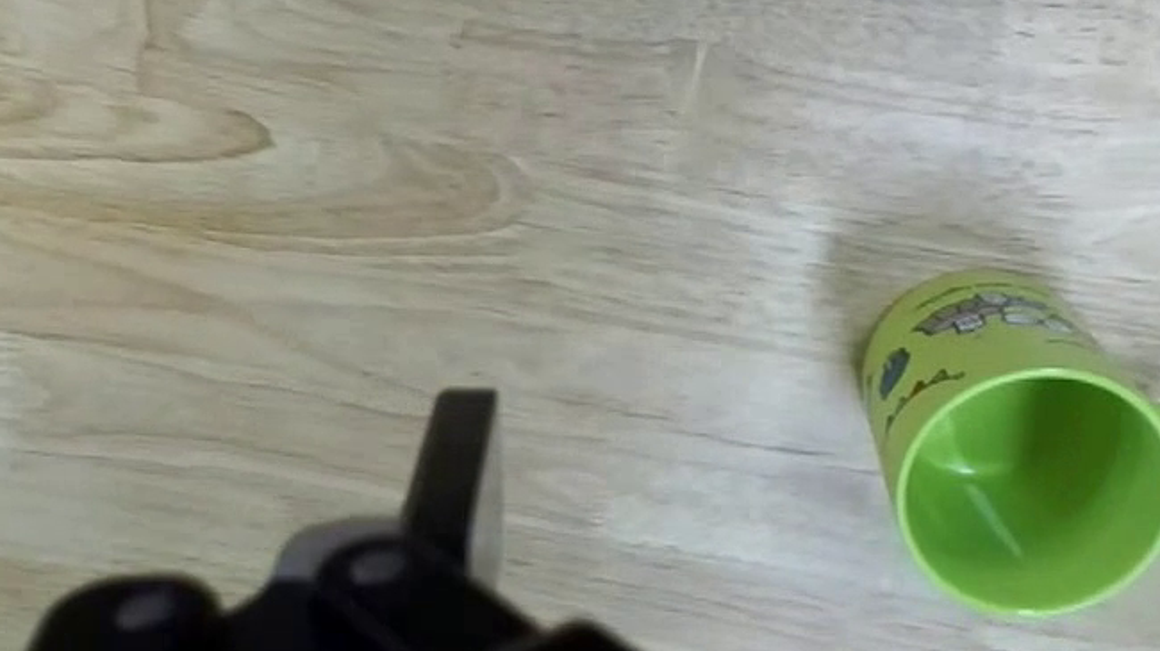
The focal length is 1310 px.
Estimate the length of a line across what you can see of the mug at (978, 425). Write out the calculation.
Real span ≈ 12.1 cm
Edge pixels: (869, 330), (1143, 570)
Span in the image = √((1143 - 869)² + (570 - 330)²) = 364 px
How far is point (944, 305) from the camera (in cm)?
45.0
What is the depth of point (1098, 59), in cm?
44.9
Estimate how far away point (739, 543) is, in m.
0.52
